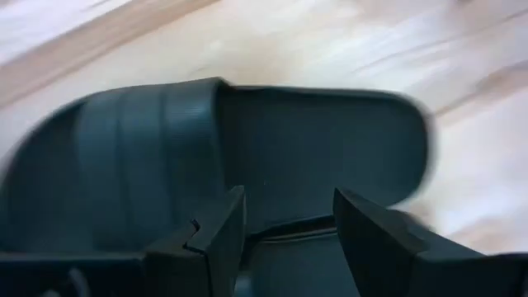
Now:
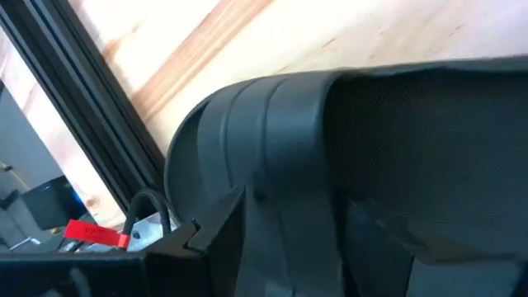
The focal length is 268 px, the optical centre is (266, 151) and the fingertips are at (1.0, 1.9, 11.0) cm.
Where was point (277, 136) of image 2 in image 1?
[180, 125]
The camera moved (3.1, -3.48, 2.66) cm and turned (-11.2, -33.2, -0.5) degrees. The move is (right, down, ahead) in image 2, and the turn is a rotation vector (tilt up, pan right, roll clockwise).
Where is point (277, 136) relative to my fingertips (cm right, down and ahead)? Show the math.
In image 1: (180, 125)
Lens distortion: small
With the camera's turn undone = (180, 125) rotated by (11.2, 33.2, 0.5) degrees = (341, 69)
Parallax in y = 69 − 136 = -67 px
Pixels from centre = 69 − 151 = -82 px
Depth = (focal length × move down − pixels from centre × move ahead) / parallax = (268 × (-3.48) − (-82) × 2.66) / (-67) = (-932.64 − (-218.12)) / (-67) = -714.52 / (-67) = 10.7 cm
Right of the camera = (x − centre x) × depth / focal length = (277 − 266) × 10.7 / 268 = 0.4 cm
Down from the camera = (y − centre y) × depth / focal length = (136 − 151) × 10.7 / 268 = -0.6 cm
Offset = (right, down, depth) − fingertips = (0.4, -0.6, 10.7) − (1.0, 1.9, 11.0) = (-0.6, -2.5, -0.3) cm
Would the fingertips close on that exact spot? no
